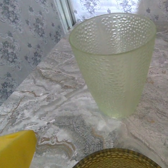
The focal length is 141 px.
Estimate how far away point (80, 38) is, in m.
0.147
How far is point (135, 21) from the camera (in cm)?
14.8
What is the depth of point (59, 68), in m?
0.288
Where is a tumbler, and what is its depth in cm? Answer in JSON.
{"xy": [113, 64], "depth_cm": 10.7}
